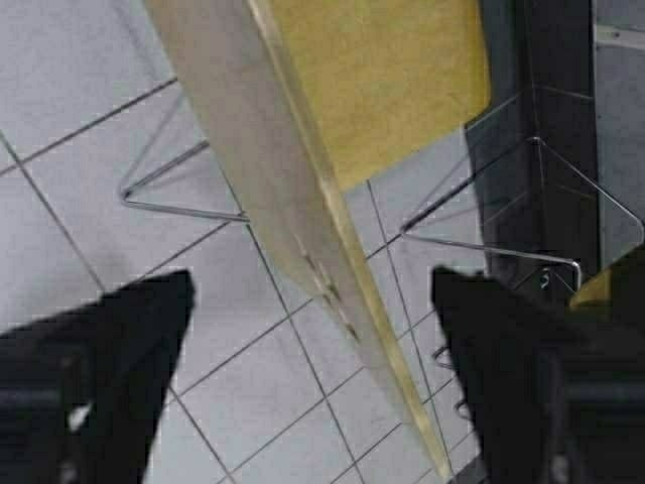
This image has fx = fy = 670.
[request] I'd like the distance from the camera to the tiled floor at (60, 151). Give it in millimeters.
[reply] approximately 951 millimetres
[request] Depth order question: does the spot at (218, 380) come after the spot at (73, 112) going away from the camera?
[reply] yes
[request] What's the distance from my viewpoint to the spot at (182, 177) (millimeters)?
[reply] approximately 1077 millimetres
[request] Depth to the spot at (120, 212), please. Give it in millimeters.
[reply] approximately 1035 millimetres
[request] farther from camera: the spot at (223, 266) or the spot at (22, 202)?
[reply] the spot at (223, 266)
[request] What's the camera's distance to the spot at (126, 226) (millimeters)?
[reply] approximately 1050 millimetres
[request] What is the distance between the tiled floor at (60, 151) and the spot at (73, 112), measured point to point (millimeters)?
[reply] approximately 58 millimetres
